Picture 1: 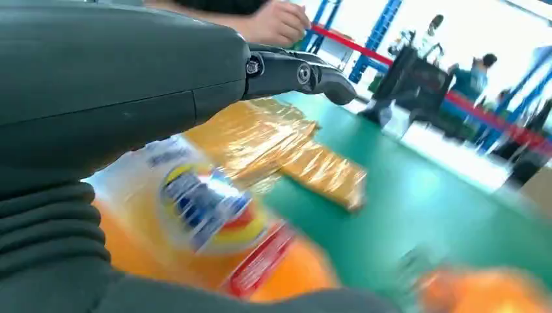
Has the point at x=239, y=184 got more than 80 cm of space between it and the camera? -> No.
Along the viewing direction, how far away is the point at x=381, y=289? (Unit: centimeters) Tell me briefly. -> Looks like 26.5 cm.
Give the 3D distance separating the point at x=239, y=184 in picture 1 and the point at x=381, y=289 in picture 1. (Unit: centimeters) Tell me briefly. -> About 18.1 cm apart.
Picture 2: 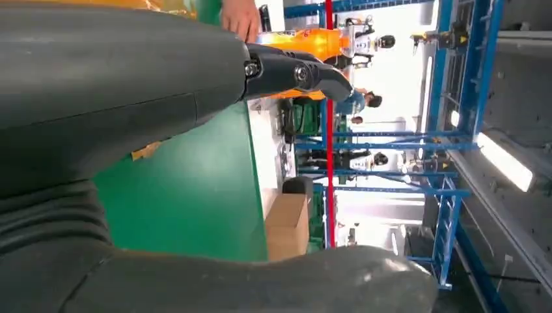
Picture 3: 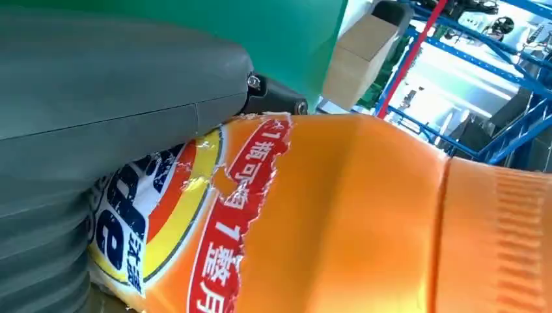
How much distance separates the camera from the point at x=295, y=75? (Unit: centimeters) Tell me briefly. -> Roughly 69.4 cm.
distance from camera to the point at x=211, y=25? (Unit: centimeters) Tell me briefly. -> The point at x=211, y=25 sits about 34.9 cm away.
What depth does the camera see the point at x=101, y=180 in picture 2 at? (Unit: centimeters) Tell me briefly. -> 34.9 cm or so.
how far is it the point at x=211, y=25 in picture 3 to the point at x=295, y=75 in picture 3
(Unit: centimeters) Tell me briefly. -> approx 36.9 cm
